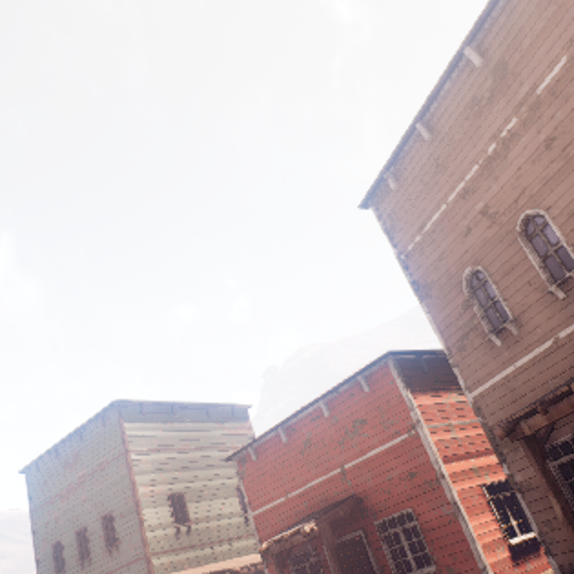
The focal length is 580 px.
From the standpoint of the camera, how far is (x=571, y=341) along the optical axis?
11.8 metres

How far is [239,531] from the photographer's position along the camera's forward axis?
82.9 feet

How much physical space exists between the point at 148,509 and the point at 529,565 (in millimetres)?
13609

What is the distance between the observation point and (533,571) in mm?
15144

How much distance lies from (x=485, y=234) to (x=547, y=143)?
7.80 feet

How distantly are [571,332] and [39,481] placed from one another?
24.3 meters

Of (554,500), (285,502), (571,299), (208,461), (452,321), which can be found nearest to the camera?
(554,500)

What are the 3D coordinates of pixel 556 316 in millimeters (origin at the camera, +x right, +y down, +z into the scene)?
(5183, 586, 12015)

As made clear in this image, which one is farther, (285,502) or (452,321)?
(285,502)

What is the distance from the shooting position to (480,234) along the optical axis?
13.5 metres

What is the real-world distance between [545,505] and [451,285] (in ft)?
16.9

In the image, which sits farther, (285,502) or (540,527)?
(285,502)

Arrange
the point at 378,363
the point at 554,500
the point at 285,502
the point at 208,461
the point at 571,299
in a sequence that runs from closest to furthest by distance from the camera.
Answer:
the point at 554,500 → the point at 571,299 → the point at 378,363 → the point at 285,502 → the point at 208,461

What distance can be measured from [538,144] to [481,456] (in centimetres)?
877

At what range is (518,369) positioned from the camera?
1302 centimetres

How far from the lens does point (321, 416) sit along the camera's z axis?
18249 millimetres

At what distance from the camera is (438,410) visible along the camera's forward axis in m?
16.5

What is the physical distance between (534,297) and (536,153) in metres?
2.86

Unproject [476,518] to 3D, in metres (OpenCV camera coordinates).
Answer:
(4.57, 5.73, 14.93)

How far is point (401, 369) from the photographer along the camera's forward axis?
16542 millimetres

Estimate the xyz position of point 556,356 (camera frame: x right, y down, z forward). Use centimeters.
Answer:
(523, 138, 1212)

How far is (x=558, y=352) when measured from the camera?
1208 centimetres
